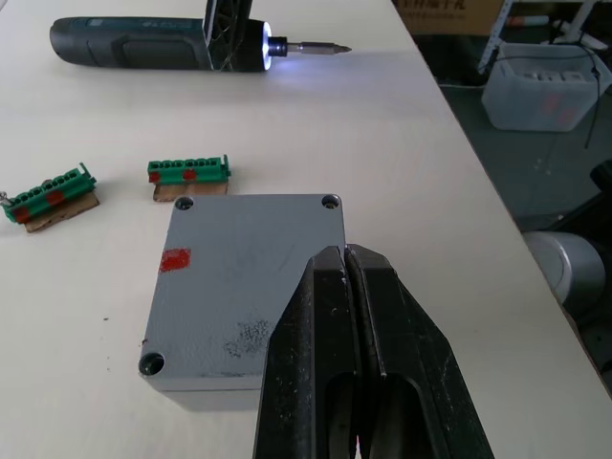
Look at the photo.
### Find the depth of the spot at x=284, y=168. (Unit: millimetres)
254

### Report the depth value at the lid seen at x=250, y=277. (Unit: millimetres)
139

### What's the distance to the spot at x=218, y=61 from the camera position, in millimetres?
292

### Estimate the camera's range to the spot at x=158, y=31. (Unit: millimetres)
288

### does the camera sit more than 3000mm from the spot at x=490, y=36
nope

